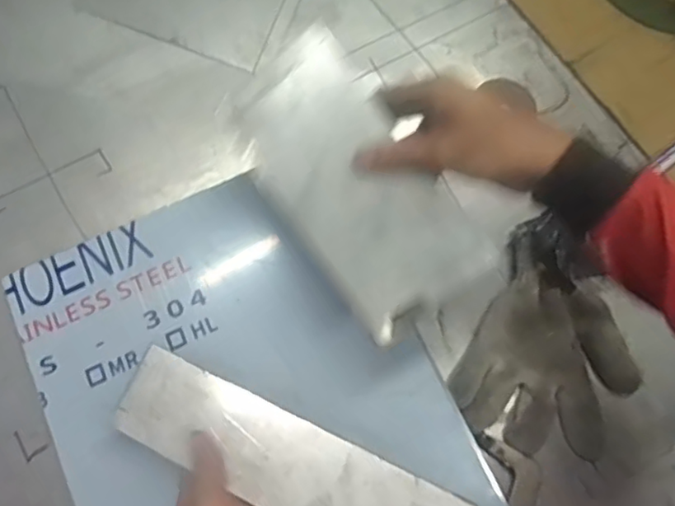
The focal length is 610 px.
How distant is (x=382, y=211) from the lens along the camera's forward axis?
0.455m

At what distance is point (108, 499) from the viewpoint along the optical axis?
488 mm

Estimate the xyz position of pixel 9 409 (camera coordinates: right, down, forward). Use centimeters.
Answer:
(-29.0, 13.9, 51.2)

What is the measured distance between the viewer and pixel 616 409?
1.852ft

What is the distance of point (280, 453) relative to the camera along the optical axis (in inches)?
18.38

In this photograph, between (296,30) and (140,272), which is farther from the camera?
(296,30)

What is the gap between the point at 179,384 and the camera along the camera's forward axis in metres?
0.476

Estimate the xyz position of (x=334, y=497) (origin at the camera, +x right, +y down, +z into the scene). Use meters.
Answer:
(-0.005, 0.177, 0.456)

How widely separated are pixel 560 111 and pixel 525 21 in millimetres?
98

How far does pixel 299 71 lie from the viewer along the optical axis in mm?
450

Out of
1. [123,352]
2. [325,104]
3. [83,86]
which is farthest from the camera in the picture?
[83,86]

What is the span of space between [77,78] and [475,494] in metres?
0.520

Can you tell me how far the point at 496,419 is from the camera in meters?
0.556

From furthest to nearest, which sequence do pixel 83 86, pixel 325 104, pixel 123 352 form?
1. pixel 83 86
2. pixel 123 352
3. pixel 325 104

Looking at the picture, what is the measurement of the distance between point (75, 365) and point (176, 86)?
0.284m

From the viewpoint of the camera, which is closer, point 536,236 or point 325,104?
point 325,104

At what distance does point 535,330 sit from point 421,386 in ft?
0.373

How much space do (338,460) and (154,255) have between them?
0.237 metres

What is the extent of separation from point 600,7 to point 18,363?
25.53 inches

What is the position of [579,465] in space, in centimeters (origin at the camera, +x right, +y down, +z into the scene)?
(20.1, 17.9, 55.7)

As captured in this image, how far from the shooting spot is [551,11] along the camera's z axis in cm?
63.3

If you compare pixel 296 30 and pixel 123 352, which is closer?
pixel 123 352

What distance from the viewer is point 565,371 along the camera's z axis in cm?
55.7
